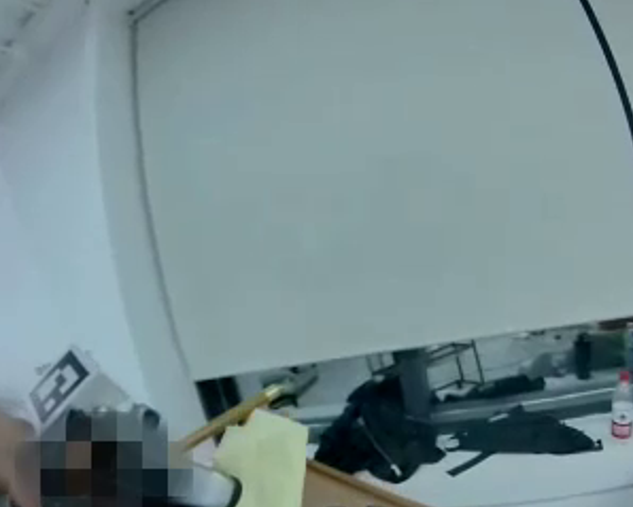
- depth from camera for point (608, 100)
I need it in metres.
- Approximately 0.770 m.
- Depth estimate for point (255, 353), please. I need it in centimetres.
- It's about 112.1 cm away.
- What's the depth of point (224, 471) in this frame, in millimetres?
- Depth: 164 mm.
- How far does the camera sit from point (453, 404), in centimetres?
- Looks like 108.8 cm.
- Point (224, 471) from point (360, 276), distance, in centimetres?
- ~86.1 cm
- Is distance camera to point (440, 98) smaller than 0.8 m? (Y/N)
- N
